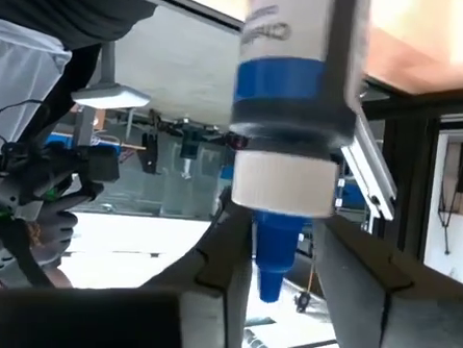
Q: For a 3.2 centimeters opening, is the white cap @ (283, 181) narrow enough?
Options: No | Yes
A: Yes
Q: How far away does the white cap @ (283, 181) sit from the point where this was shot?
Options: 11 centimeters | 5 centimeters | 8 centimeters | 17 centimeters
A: 8 centimeters
